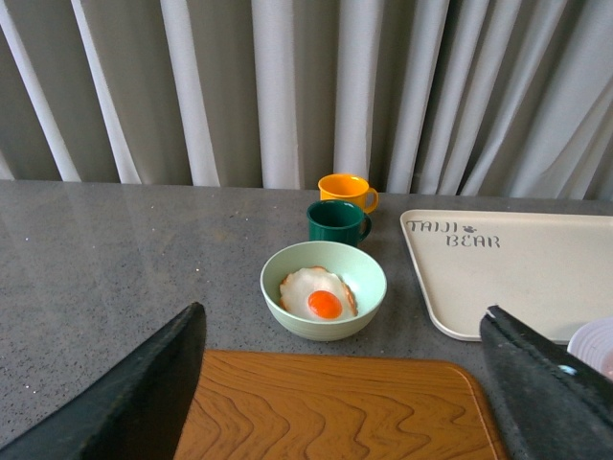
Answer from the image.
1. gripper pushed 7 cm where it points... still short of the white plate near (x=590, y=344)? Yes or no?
Yes.
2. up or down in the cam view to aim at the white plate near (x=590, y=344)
Down.
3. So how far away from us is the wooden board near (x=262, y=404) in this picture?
Around 31.5 cm.
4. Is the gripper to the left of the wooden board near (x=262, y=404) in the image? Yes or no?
No.
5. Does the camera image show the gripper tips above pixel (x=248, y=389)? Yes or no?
Yes.
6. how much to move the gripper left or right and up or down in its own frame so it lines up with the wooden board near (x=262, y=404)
Left by 4.4 cm / down by 21.0 cm.
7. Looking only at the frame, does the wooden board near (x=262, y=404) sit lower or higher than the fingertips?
Lower.
